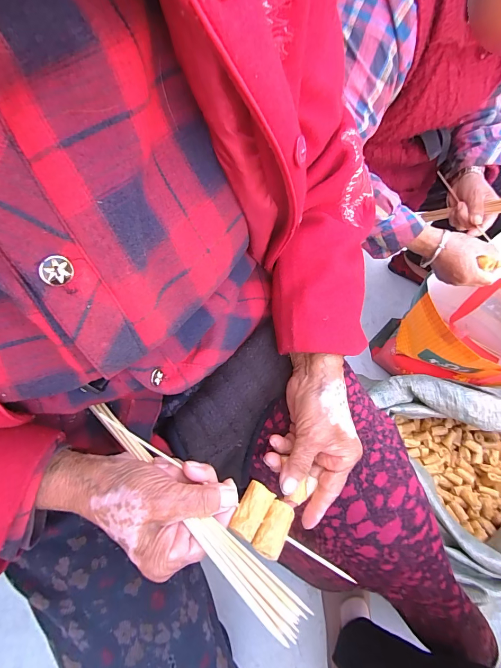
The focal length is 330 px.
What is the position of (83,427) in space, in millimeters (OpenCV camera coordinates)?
(-153, 86, 305)

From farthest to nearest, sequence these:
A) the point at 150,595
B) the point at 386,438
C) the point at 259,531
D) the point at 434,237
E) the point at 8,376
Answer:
the point at 434,237 → the point at 386,438 → the point at 150,595 → the point at 259,531 → the point at 8,376

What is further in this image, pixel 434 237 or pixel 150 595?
pixel 434 237

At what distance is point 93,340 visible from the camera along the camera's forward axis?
0.182 meters

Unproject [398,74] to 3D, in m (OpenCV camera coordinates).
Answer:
(0.203, -0.357, 0.458)

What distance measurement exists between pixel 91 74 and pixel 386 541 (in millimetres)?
413

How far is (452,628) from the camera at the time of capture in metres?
0.362

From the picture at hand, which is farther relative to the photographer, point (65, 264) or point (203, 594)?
point (203, 594)

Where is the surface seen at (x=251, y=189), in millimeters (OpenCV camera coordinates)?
(1, -95, 220)

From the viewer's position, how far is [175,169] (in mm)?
198

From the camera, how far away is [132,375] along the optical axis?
0.249 metres

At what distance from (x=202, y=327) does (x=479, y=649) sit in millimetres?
489

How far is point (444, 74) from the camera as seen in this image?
49.3cm

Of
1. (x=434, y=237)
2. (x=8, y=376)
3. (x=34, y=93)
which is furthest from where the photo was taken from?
(x=434, y=237)

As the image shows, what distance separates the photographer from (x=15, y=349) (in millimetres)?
181

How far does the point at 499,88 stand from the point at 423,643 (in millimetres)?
931

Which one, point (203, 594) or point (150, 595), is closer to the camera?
point (150, 595)

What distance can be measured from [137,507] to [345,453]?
0.174m

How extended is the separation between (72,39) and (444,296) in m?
0.879

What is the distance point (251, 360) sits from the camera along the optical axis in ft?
1.131

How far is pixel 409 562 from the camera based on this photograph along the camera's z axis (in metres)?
0.328

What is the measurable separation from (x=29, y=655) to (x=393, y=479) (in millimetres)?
729

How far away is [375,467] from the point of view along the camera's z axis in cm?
34.0
